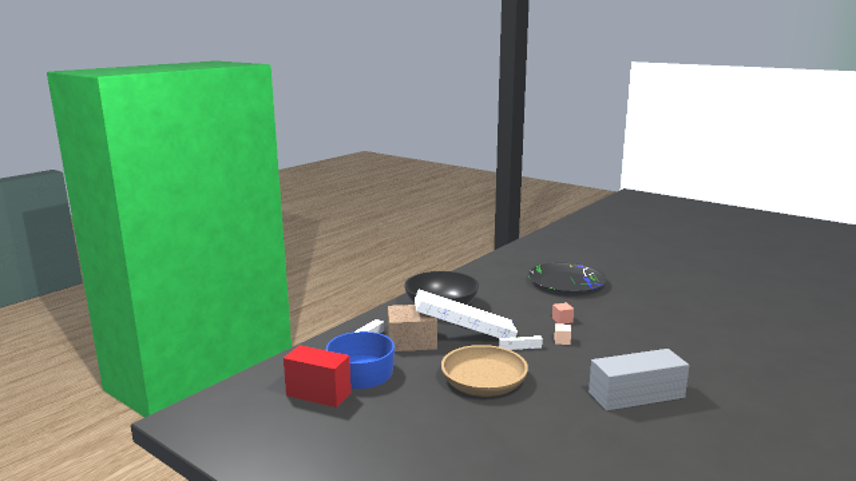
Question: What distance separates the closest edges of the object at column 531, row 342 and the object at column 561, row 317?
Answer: approximately 9.0 cm

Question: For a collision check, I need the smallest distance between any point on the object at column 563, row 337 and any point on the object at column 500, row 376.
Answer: approximately 10.2 cm

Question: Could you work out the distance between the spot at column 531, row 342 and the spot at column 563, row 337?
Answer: approximately 5.6 cm

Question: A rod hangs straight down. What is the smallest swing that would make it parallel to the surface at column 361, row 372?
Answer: approximately 3°

